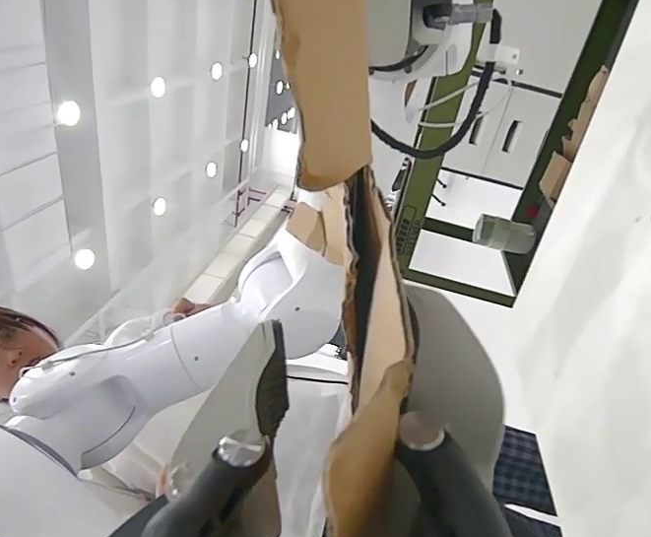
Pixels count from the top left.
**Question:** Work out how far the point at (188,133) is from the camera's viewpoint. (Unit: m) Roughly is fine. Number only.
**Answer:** 6.0

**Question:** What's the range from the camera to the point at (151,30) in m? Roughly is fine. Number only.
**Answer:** 5.1

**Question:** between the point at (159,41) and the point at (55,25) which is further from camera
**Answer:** point at (159,41)

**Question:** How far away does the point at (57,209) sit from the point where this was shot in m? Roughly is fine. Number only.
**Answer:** 4.6

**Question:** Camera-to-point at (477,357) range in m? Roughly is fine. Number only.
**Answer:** 0.1

